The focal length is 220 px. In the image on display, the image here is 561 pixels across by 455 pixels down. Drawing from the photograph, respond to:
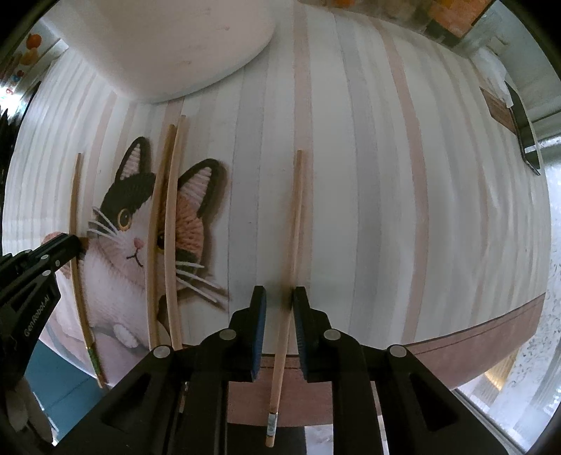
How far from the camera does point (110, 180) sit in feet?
0.397

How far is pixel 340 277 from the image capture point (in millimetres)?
121

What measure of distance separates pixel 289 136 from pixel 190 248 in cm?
9.0

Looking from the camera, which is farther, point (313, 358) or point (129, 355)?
point (129, 355)

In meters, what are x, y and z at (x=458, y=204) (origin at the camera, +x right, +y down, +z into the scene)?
(0.130, -0.025, 0.115)

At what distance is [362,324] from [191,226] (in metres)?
0.122

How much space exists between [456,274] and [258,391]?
0.169 metres

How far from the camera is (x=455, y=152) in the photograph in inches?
4.48

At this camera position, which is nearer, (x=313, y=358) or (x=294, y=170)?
(x=313, y=358)

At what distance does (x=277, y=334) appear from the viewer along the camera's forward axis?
0.125 meters

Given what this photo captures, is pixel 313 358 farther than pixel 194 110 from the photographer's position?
No

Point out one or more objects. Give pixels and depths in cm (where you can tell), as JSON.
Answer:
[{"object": "chopstick", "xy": [292, 245], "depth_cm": 12.2}, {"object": "large white bowl", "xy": [175, 46]}]

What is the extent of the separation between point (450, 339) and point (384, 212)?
126 millimetres

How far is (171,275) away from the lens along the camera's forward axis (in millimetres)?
122

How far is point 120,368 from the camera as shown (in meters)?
0.123

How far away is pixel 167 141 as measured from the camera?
0.121 meters

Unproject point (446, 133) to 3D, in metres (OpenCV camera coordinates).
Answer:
(0.129, -0.082, 0.114)

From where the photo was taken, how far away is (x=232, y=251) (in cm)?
12.3
